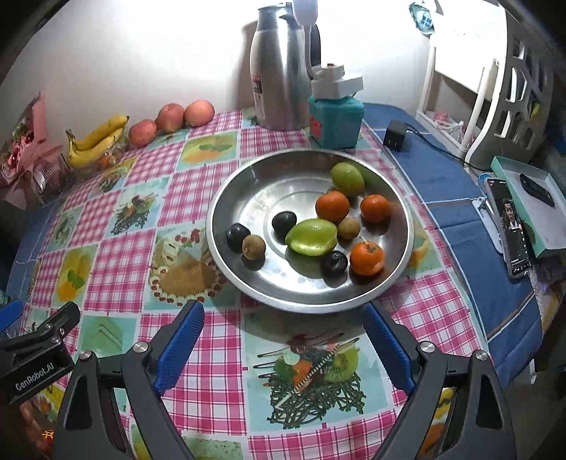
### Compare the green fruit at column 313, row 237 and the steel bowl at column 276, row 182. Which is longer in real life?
steel bowl

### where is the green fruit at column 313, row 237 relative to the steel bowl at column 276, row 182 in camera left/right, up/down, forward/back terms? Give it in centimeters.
right 3.9, down 7.9, back 8.5

